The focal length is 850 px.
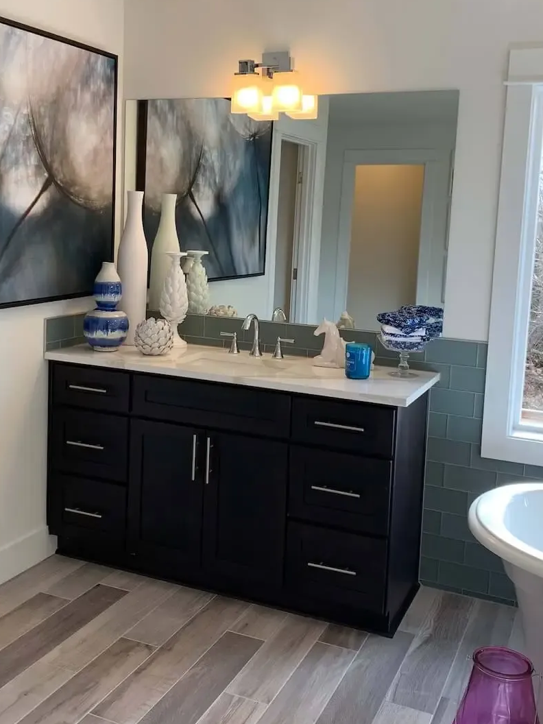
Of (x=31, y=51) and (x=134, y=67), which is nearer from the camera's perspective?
(x=31, y=51)

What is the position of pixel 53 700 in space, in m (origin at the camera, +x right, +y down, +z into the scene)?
(-0.65, 1.01, 2.57)

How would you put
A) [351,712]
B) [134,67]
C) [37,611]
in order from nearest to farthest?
[351,712]
[37,611]
[134,67]

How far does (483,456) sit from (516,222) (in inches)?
35.1

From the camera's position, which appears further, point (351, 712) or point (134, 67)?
point (134, 67)

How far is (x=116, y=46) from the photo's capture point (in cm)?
362

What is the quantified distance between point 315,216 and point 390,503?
3.95 feet

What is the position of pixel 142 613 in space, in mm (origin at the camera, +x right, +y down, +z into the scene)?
(-473, 918, 3135)

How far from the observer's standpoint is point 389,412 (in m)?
2.89

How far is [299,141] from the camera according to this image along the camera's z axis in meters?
3.44

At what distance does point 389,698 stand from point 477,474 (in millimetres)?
968

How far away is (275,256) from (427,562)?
4.51 feet

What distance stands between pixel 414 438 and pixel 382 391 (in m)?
0.32

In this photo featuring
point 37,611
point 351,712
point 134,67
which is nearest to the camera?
point 351,712

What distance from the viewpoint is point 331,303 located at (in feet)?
11.3

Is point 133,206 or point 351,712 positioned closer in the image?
point 351,712

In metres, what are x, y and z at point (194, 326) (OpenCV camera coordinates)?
(-0.34, -0.16, 3.76)

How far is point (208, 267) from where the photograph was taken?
3.71 m

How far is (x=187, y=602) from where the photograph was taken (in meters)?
3.23

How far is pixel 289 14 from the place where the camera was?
11.0 feet

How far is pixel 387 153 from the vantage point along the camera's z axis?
330 cm

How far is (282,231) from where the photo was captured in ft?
11.5

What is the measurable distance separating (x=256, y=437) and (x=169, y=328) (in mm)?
618
